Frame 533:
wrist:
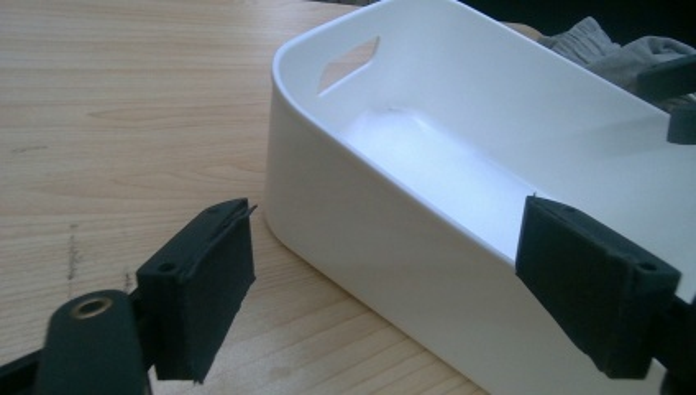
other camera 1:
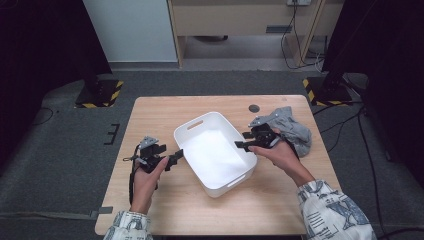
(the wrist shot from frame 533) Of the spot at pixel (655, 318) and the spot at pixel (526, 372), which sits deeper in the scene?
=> The spot at pixel (526, 372)
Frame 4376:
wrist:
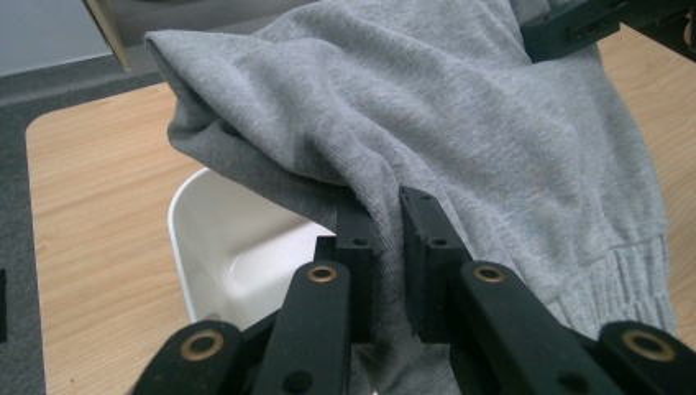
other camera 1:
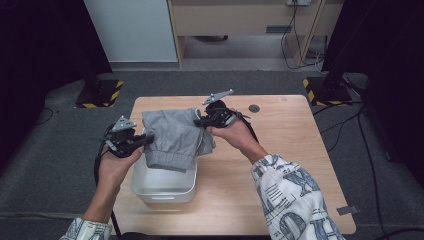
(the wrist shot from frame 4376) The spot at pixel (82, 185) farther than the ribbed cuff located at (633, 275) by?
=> About 15.5 centimetres
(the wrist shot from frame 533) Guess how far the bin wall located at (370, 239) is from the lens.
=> About 15.4 centimetres
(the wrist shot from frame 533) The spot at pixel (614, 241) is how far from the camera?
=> About 7.1 centimetres
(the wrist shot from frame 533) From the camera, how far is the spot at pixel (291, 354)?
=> About 16.2 centimetres
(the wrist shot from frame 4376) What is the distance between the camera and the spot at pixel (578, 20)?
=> About 16.7 centimetres
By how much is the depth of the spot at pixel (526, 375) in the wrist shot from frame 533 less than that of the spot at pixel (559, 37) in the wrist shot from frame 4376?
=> 2.4 centimetres
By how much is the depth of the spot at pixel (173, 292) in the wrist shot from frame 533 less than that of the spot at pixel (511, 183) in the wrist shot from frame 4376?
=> 9.5 centimetres
